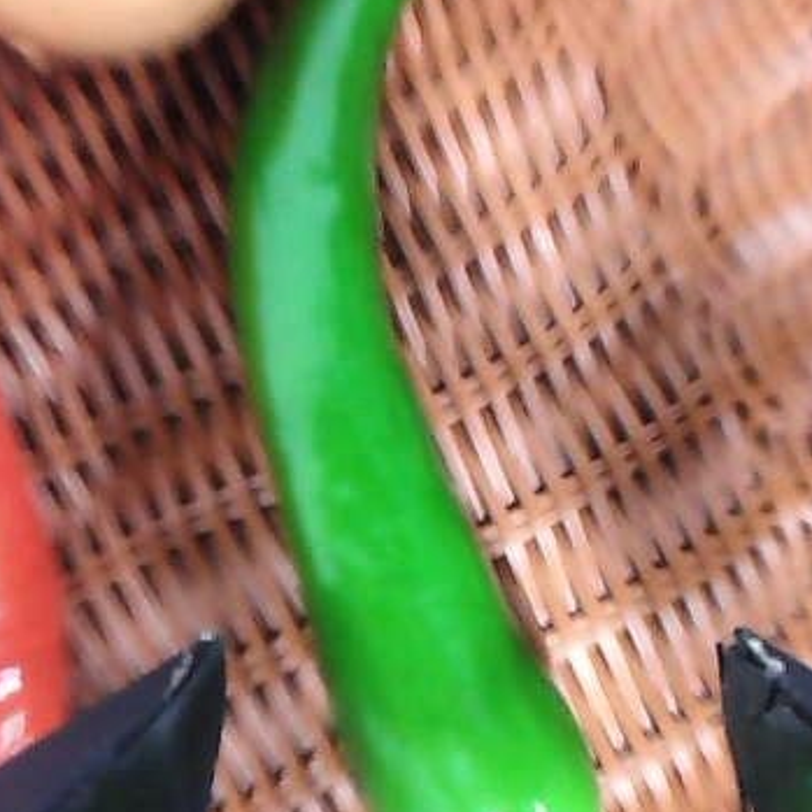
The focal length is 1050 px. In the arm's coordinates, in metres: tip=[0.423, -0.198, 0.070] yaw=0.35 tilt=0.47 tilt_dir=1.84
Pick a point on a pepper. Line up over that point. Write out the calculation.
Pepper: pixel (380, 501)
Spot straight below the gripper: (475, 661)
Error right in the image: about -0.012 m
Error up in the image: about 0.022 m
Image right, in the arm's axes = (cos(yaw), sin(yaw)) = (cos(0.35), sin(0.35)) = (0.939, 0.343)
Image up, in the arm's axes = (-sin(yaw), cos(yaw)) = (-0.343, 0.939)
Move = error right * image right + error up * image up = -0.012 * (0.939, 0.343) + 0.022 * (-0.343, 0.939) = (-0.019, 0.017) m
Goal = tip + move = (0.423, -0.198) + (-0.019, 0.017) = (0.404, -0.181) m
Length of the move = sqrt((-0.019)^2 + 0.017^2) = 0.025 m
Already lined up (within 0.02 m)? 0.025 >= 0.02, so no
